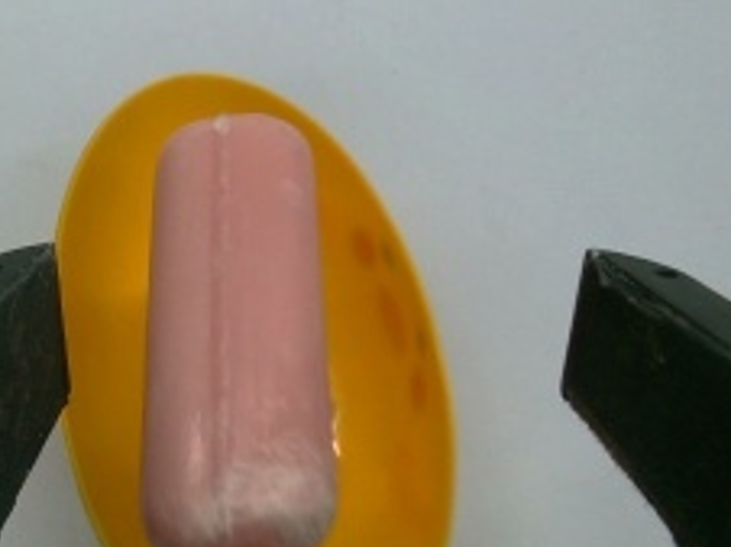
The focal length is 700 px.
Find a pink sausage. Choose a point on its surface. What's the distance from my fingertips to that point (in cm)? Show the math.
Where the fingertips would meet: at (303, 277), depth ≈ 10.8 cm
Pink sausage: at (234, 341), depth ≈ 11.5 cm
Ahead = object depth - fingertip depth = 11.5 - 10.8 = 0.7 cm
Right of the fingertips ≈ -1.1 cm
Down from the fingertips ≈ 1.0 cm
Total distance = √(ahead² + right² + down²) = √(0.7² + (-1.1)² + 1.0²) = 1.6 cm
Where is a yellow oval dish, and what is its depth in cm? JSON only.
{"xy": [396, 454], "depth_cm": 13.9}
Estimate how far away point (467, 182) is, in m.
0.22
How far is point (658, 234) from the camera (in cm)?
21.1
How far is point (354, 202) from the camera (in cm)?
15.3
